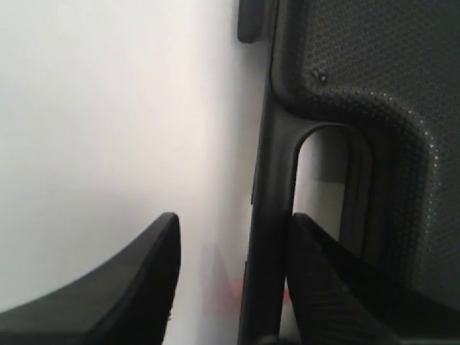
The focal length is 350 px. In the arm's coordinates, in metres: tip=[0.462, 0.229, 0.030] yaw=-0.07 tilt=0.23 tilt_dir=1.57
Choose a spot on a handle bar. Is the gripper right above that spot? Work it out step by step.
Handle bar: pixel (272, 216)
Where the gripper would land: (232, 220)
Error right in the picture: about 0.013 m
Error up in the picture: about 0.015 m
Picture right, in the arm's axes = (cos(yaw), sin(yaw)) = (cos(-0.07), sin(-0.07)) = (0.998, -0.070)
Picture up, in the arm's axes = (-sin(yaw), cos(yaw)) = (0.070, 0.998)
Move = error right * picture right + error up * picture up = 0.013 * (0.998, -0.070) + 0.015 * (0.070, 0.998) = (0.014, 0.014) m
Target = tip + move = (0.462, 0.229) + (0.014, 0.014) = (0.476, 0.243) m
Distance to move = sqrt(0.014^2 + 0.014^2) = 0.01980 m
Lined up (within 0.02 m)? 0.01980 < 0.02, so yes
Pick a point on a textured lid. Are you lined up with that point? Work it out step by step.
Textured lid: pixel (381, 80)
Where the gripper would land: (232, 220)
Error right in the picture: about 0.039 m
Error up in the picture: about 0.059 m
Picture right, in the arm's axes = (cos(yaw), sin(yaw)) = (cos(-0.07), sin(-0.07)) = (0.998, -0.070)
Picture up, in the arm's axes = (-sin(yaw), cos(yaw)) = (0.070, 0.998)
Move = error right * picture right + error up * picture up = 0.039 * (0.998, -0.070) + 0.059 * (0.070, 0.998) = (0.043, 0.056) m
Target = tip + move = (0.462, 0.229) + (0.043, 0.056) = (0.505, 0.285) m
Distance to move = sqrt(0.043^2 + 0.056^2) = 0.071 m
Lined up (within 0.02 m)? 0.071 >= 0.02, so no
